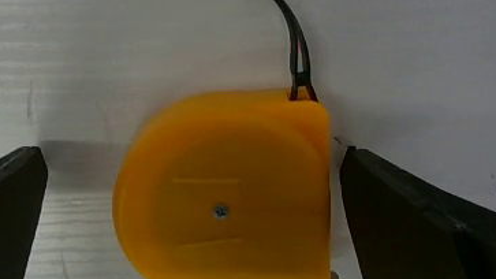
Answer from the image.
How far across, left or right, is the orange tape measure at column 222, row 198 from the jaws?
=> 0.8 cm right.
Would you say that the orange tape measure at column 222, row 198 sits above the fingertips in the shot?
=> No.
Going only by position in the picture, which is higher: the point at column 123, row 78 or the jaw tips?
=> The point at column 123, row 78.
